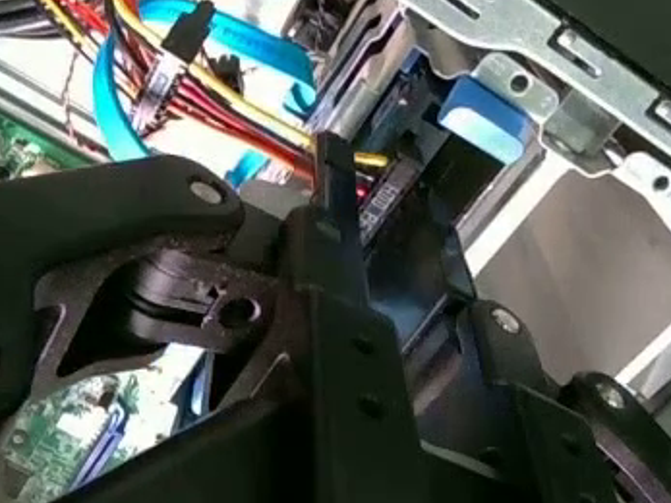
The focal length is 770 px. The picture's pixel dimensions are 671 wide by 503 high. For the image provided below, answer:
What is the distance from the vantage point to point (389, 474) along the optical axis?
7.6cm

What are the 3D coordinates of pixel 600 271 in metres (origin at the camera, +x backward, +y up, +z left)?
(-0.222, -0.006, -0.076)

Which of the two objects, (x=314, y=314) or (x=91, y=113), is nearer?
(x=314, y=314)

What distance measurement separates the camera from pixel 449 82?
0.148 meters

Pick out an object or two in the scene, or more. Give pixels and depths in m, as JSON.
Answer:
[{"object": "disk", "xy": [490, 117], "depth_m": 0.141}]

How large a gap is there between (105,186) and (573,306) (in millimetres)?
164

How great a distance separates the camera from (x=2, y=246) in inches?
3.22

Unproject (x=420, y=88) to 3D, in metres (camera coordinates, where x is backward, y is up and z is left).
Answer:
(-0.153, 0.033, -0.017)

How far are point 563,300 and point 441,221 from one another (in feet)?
0.338

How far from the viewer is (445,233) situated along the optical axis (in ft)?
0.468

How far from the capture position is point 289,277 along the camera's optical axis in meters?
0.107

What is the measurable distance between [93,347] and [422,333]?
5.5cm

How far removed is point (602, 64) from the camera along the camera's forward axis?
13.0 centimetres

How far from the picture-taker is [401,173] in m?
0.151

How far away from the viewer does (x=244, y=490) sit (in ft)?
0.247

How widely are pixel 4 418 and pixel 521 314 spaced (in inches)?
8.39

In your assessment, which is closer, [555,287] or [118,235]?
[118,235]

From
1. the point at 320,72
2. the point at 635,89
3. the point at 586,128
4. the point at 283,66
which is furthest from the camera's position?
the point at 320,72
